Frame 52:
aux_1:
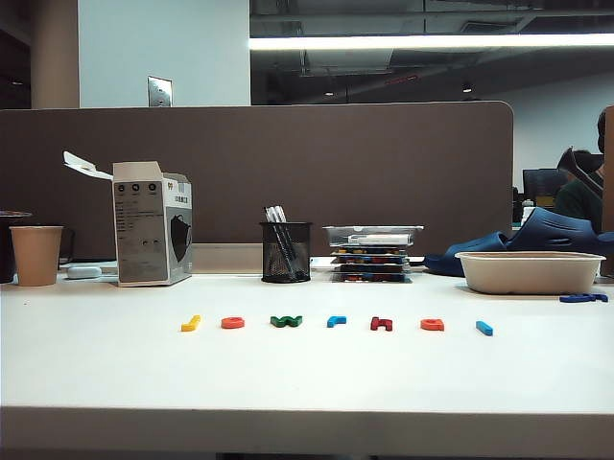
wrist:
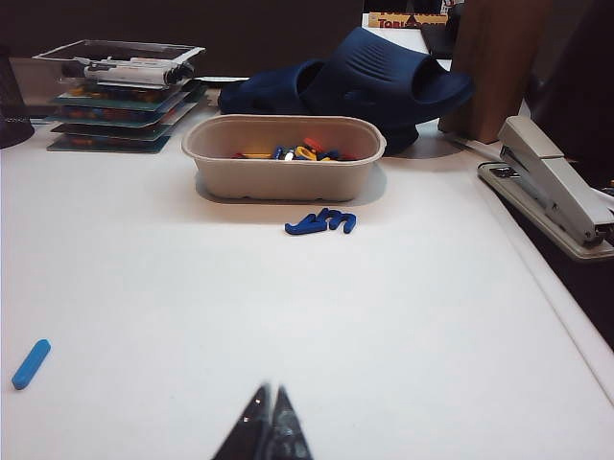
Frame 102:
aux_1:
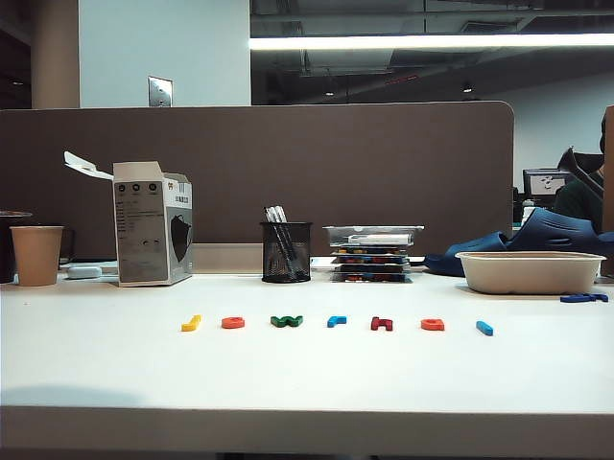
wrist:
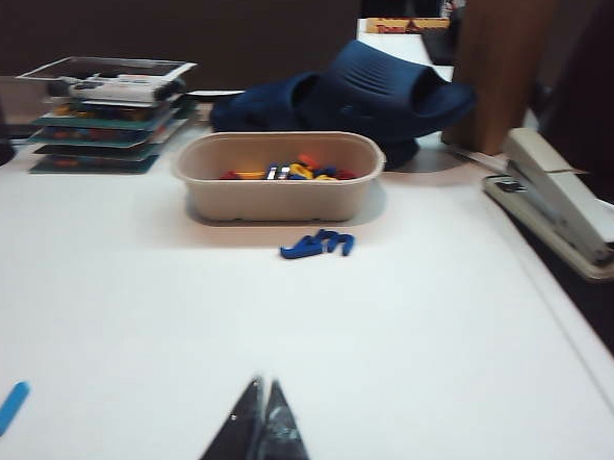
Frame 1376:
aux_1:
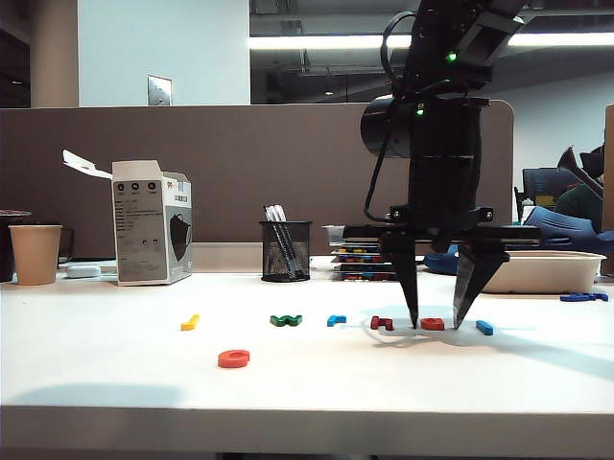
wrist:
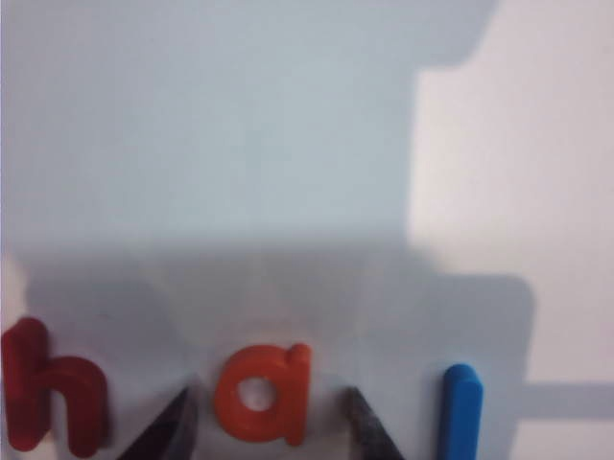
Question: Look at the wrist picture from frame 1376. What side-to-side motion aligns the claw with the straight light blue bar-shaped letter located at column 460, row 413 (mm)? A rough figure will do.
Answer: Right by 41 millimetres.

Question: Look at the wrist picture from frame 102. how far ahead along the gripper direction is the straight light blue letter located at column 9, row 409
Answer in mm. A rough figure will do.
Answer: 96 millimetres.

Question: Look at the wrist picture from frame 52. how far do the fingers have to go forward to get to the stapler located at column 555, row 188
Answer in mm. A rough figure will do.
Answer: 270 millimetres.

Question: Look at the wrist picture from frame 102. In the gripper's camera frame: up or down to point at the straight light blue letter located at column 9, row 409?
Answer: Down.

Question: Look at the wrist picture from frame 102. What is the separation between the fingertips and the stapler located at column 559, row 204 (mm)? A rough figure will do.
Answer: 355 millimetres.

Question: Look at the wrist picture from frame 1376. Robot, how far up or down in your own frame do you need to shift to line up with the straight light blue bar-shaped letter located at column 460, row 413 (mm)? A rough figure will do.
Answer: Down by 4 millimetres.

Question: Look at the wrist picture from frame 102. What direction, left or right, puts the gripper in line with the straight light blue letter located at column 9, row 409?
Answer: Left.

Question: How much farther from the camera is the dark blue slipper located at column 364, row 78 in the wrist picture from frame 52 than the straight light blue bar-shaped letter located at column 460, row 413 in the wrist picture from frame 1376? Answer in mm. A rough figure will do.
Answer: 368 millimetres.

